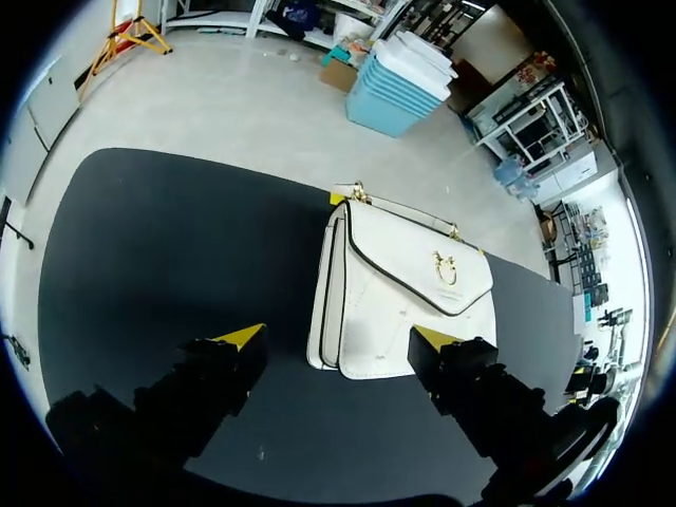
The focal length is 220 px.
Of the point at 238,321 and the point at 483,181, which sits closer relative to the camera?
the point at 238,321

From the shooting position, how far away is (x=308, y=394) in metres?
0.16

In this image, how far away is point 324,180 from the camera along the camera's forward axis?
1185 mm

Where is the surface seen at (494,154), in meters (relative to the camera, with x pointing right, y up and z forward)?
(2.883, 1.772, 3.079)

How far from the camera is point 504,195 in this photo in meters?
2.58

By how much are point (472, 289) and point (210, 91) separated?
171.0 cm

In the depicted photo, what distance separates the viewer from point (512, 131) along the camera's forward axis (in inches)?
91.81

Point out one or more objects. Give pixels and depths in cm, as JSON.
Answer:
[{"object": "bag", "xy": [407, 285], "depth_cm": 15.5}]

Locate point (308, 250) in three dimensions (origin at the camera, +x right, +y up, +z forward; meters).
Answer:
(-0.026, 0.000, 0.203)

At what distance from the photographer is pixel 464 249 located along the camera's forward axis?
21.1 cm

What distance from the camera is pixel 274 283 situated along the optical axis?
0.18 m

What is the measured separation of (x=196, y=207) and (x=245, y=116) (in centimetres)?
127.0

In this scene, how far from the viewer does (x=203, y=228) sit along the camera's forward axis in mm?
167

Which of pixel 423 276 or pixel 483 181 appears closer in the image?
pixel 423 276

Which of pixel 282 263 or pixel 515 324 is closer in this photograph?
pixel 282 263

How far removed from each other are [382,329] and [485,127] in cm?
392.6

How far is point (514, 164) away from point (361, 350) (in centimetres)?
381.4

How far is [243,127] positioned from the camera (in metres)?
1.06
